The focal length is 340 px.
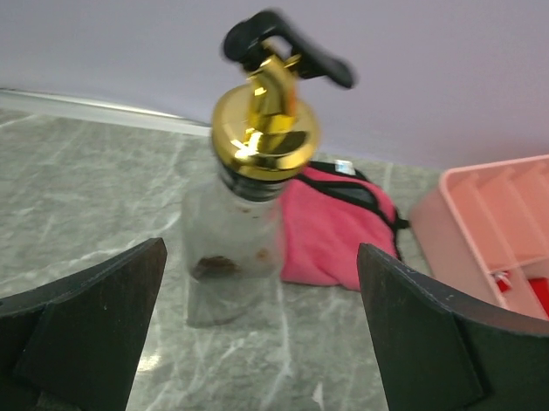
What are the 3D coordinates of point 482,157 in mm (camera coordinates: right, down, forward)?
(294, -68, 481)

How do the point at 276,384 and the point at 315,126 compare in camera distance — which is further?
the point at 276,384

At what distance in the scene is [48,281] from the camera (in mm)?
312

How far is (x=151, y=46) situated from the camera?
1.088 feet

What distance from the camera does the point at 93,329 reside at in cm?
9.0

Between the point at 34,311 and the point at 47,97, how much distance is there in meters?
0.413

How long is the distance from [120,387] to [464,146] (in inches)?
19.18

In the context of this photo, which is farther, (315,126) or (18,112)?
(18,112)

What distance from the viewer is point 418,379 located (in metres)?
0.086

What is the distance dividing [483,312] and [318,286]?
12.00 inches

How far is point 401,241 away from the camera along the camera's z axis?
0.425 m

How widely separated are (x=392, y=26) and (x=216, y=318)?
1.042ft

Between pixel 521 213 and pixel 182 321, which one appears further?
pixel 521 213

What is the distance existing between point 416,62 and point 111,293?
351mm

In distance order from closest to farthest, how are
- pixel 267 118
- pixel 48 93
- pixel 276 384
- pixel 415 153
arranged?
1. pixel 267 118
2. pixel 276 384
3. pixel 48 93
4. pixel 415 153

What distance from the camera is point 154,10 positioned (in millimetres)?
298

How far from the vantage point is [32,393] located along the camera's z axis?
0.231 feet

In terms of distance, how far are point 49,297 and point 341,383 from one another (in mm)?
319

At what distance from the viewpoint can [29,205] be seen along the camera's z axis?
0.338 m

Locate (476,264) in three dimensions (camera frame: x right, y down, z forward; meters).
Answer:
(0.204, 0.060, 0.343)

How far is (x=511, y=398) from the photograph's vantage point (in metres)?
0.057

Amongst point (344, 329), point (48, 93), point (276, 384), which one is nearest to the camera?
point (276, 384)

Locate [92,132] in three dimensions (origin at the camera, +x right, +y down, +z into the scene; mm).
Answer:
(-209, -84, 391)
